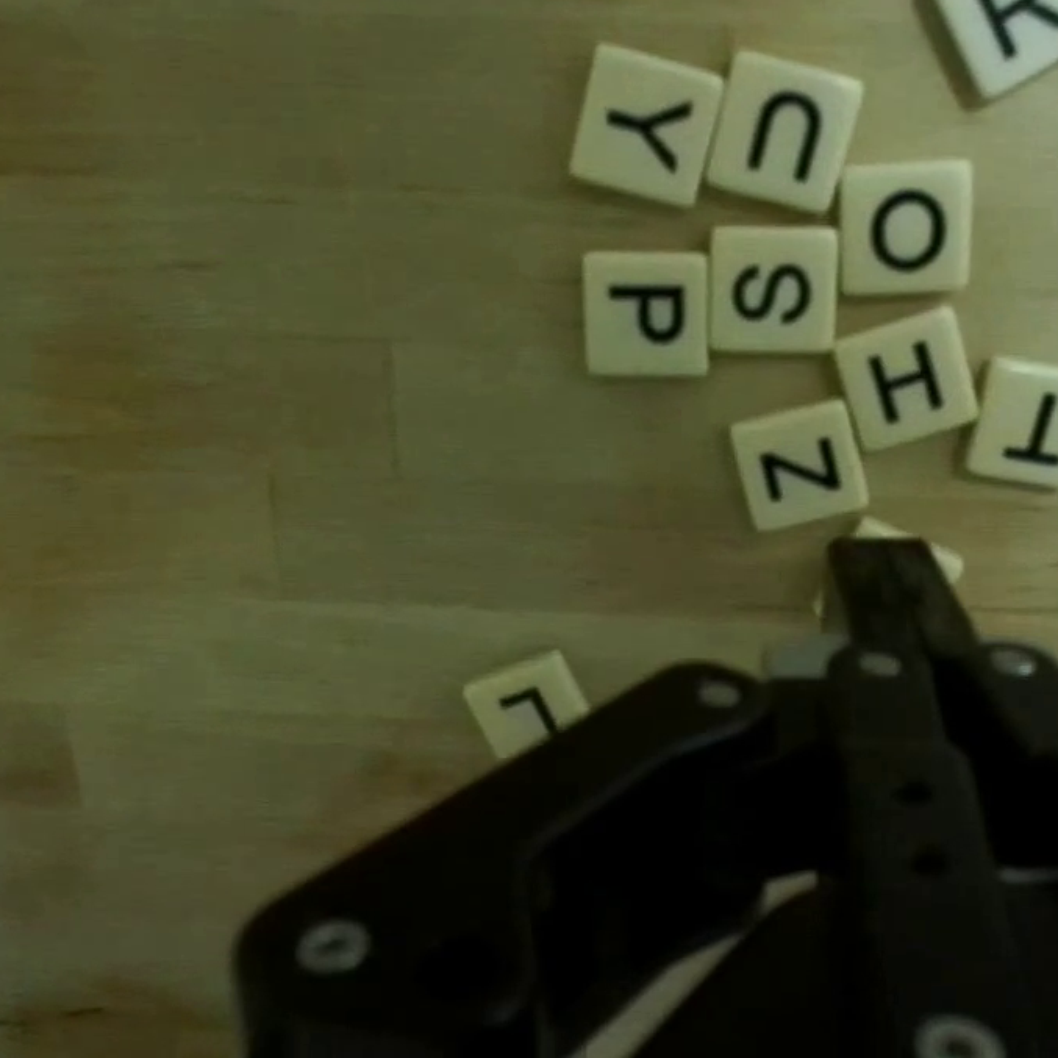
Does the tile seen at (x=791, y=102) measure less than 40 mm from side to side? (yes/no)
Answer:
Yes
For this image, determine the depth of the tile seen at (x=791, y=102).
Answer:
Maybe 16.1 cm.
